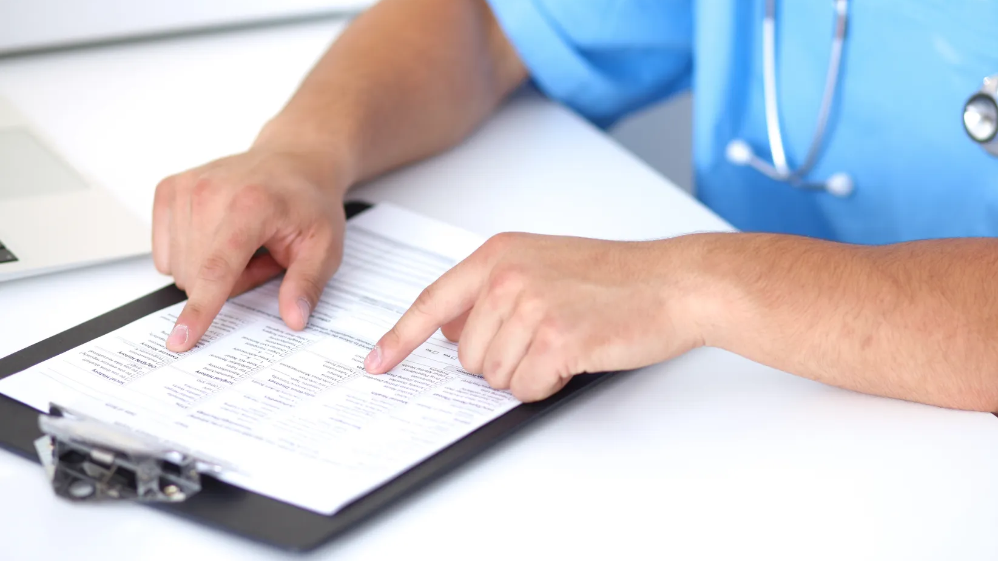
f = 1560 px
- Please determine whether the metal clipboard clip is closer to the camera than point (642, 72). (Y/N)
- Y
- Please determine whether point (894, 228) is closer to the camera than point (704, 318). (Y/N)
- N
- Estimate the real-world distance between the metal clipboard clip near (113, 462) and point (704, 318).
- Around 1.1 feet
- How far is it from point (894, 228) over to point (642, 72)?
- Around 0.9 feet
- Estimate how far from the lens point (886, 154) is.
- Around 4.0 feet
